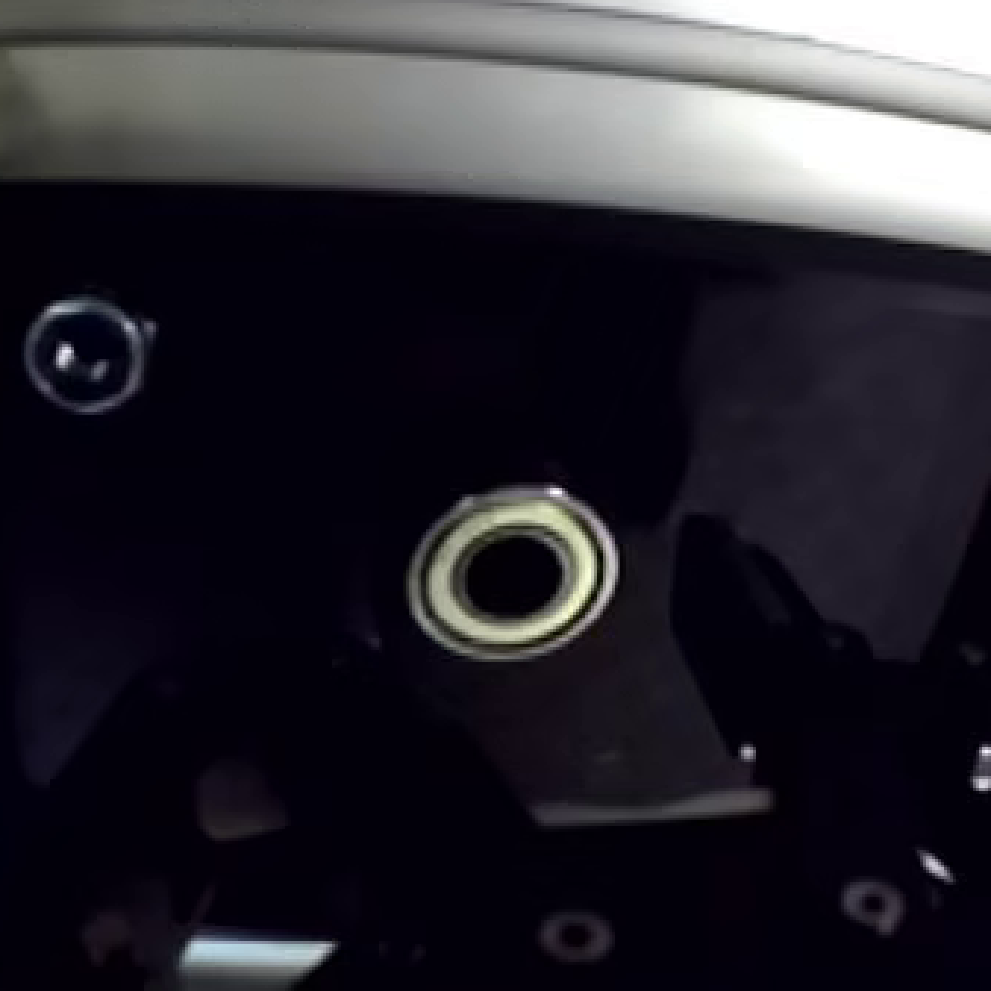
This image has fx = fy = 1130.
Measured in 3D, the distance from the little round knob @ [86, 351] to the shiny bearing @ [516, 574] is 3.0 in.
Edge to edge, the little round knob @ [86, 351] spans 0.7 in.
The shiny bearing @ [516, 574] is at a depth of 7.1 in.
The camera is separated from the little round knob @ [86, 351] by 6.2 in.
